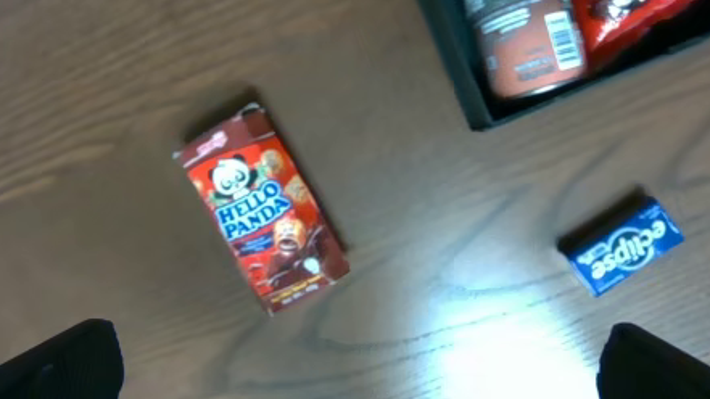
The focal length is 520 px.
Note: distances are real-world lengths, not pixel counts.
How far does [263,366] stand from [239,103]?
0.722 ft

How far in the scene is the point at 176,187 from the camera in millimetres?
438

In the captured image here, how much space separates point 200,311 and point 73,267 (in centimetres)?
12.0

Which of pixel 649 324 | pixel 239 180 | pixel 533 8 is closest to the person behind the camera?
pixel 533 8

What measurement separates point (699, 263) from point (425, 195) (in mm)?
214

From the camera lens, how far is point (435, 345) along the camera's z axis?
16.98 inches

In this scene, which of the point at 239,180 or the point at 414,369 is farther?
the point at 414,369

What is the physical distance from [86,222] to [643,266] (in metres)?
0.448

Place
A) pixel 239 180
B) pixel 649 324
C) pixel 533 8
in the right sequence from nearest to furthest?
pixel 533 8
pixel 239 180
pixel 649 324

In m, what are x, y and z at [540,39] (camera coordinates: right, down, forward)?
(0.117, -0.101, 0.324)

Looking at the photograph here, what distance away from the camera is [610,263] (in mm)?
384

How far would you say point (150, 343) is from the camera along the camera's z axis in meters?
0.457

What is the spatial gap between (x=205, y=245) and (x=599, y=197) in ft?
1.046

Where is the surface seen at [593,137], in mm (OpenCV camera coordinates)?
(182, -48, 397)

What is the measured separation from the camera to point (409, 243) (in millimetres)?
423

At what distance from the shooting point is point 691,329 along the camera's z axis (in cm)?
40.8

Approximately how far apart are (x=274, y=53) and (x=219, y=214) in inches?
5.33

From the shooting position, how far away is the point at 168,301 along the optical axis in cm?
45.1

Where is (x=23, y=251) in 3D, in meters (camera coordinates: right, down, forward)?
(-0.292, 0.046, 0.460)

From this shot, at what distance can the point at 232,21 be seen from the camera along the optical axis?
0.415 m

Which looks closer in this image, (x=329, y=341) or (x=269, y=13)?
(x=269, y=13)

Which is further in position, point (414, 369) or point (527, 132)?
point (414, 369)

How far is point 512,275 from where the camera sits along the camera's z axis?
41.7cm
